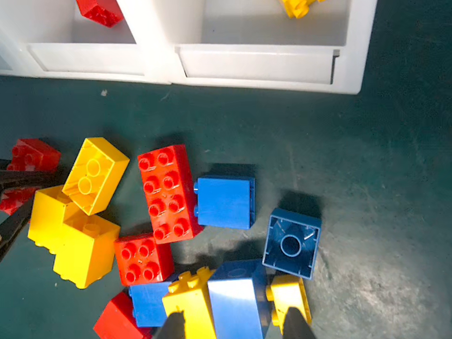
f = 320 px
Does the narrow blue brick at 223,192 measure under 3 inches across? Yes.
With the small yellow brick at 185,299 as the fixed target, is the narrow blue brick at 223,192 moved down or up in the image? down
